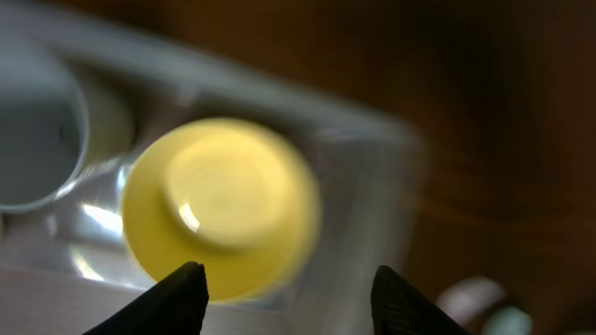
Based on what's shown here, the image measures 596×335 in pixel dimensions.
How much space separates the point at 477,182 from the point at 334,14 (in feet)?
0.597

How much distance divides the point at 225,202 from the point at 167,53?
0.115 metres

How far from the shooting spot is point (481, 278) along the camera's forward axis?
0.992 ft

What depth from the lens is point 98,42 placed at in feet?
0.732

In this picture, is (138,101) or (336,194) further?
(336,194)

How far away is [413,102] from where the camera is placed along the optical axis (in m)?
0.267

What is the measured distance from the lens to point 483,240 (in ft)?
0.974

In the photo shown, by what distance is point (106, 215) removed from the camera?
0.242 metres

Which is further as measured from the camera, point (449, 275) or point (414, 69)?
point (449, 275)

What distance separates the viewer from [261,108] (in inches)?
9.76

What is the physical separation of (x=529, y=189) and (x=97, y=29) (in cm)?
36.6

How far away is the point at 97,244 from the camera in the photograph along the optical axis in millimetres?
244

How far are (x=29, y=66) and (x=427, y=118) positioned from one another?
291 mm

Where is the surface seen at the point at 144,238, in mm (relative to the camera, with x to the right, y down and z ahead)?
(-104, 48, 219)

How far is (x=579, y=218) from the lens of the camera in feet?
1.014

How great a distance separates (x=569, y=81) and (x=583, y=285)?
0.627ft

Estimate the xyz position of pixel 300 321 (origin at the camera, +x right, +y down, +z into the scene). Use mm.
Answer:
(2, 131, 281)

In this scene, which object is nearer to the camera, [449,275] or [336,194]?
[336,194]

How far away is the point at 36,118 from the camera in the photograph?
0.220 m

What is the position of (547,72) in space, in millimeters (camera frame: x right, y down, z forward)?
(206, -79, 282)

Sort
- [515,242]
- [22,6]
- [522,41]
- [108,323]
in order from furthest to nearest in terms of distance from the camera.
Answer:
[515,242] > [522,41] > [22,6] > [108,323]

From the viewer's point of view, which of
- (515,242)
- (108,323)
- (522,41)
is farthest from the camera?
(515,242)

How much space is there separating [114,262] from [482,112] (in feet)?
1.039
